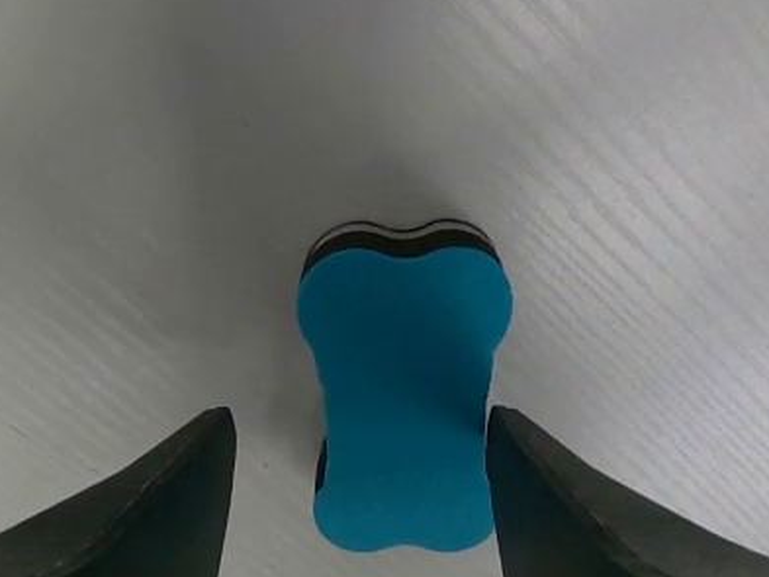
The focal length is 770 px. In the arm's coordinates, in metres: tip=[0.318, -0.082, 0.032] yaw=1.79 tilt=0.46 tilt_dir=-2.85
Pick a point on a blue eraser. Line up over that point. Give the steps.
Blue eraser: at (404, 310)
Where the gripper would land: (357, 430)
Error right in the picture ≈ 0.009 m
Error up in the picture ≈ 0.026 m
Picture right, in the arm's axes = (cos(yaw), sin(yaw)) = (cos(1.79), sin(1.79)) = (-0.217, 0.976)
Picture up, in the arm's axes = (-sin(yaw), cos(yaw)) = (-0.976, -0.217)
Move = error right · picture right + error up · picture up = 0.009 · (-0.217, 0.976) + 0.026 · (-0.976, -0.217) = (-0.027, 0.003) m
Goal = tip + move = (0.318, -0.082) + (-0.027, 0.003) = (0.291, -0.079) m
Length of the move = √((-0.027)² + 0.003²) = 0.027 m
Lined up before the move (within 0.02 m)? 0.027 ≥ 0.02, so no
